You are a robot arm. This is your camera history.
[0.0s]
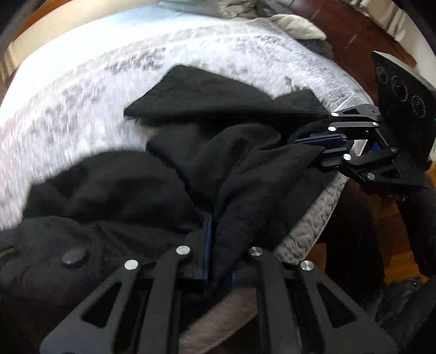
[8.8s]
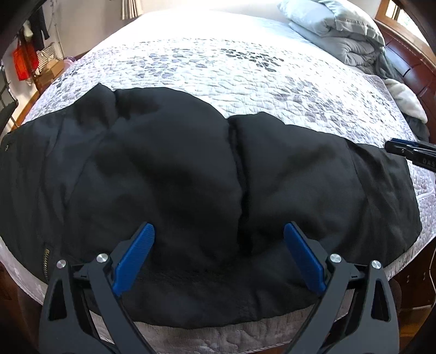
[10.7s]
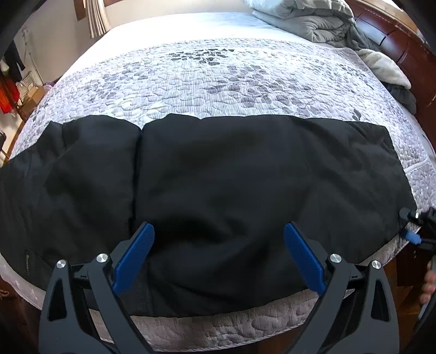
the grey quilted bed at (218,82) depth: 0.274 metres.
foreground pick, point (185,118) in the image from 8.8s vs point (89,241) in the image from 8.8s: Point (89,241) in the image from 8.8s.
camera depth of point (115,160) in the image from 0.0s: 0.178 metres.
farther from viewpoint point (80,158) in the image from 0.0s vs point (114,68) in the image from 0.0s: Point (114,68) in the image from 0.0s.
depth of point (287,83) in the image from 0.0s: 0.369 metres.
